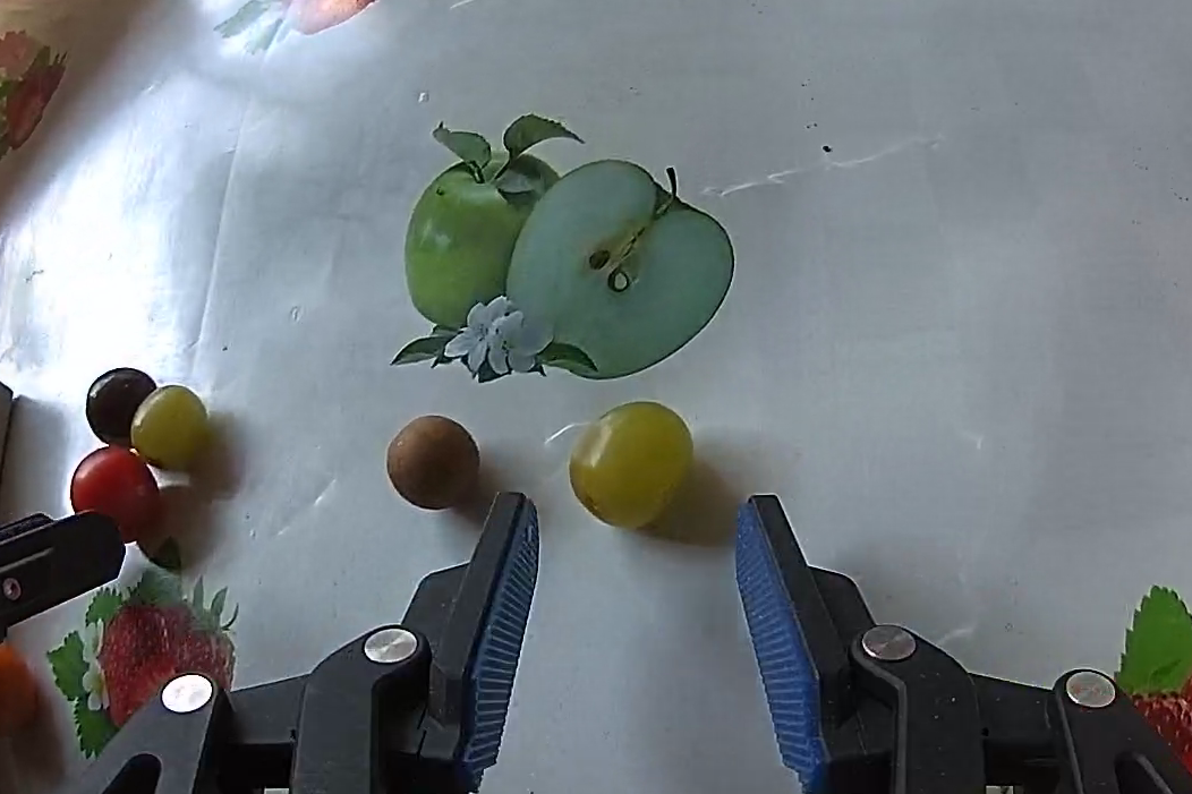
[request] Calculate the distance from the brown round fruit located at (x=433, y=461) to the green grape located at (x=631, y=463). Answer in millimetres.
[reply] 45
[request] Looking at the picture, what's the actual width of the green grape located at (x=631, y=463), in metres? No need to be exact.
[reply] 0.02
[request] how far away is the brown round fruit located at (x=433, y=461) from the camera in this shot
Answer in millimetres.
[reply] 147
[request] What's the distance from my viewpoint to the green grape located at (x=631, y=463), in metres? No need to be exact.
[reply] 0.14
